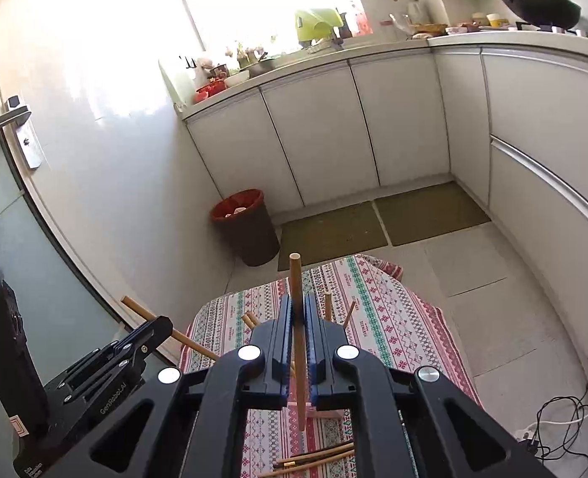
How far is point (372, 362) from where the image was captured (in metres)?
0.074

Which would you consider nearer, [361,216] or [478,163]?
[478,163]

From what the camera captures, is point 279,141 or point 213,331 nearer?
point 213,331

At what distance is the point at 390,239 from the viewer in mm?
1065

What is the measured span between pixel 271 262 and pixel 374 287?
0.707 meters

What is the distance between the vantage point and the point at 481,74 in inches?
21.89

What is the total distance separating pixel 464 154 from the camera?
0.931 meters

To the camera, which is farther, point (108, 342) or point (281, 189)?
point (281, 189)

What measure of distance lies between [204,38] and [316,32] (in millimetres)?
816

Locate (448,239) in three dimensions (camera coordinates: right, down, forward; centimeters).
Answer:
(63.6, 0.1, 93.4)

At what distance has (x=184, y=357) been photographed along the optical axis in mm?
577

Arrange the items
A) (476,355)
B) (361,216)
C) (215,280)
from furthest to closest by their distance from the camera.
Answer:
(361,216), (215,280), (476,355)

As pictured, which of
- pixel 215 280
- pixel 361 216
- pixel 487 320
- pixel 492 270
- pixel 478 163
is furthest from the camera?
pixel 361 216

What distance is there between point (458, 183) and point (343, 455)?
1.347m

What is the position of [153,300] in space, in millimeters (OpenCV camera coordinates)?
(-436, 188, 703)

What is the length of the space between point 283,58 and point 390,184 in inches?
39.14

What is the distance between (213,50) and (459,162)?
5.268 ft

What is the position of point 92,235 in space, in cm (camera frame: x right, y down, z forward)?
(-52.2, -1.1, 52.1)

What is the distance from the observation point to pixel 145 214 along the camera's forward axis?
752 mm

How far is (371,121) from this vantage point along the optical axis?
1.046m

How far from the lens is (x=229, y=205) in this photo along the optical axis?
1242 mm

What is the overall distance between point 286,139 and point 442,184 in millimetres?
857

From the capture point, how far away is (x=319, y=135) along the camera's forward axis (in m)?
1.107
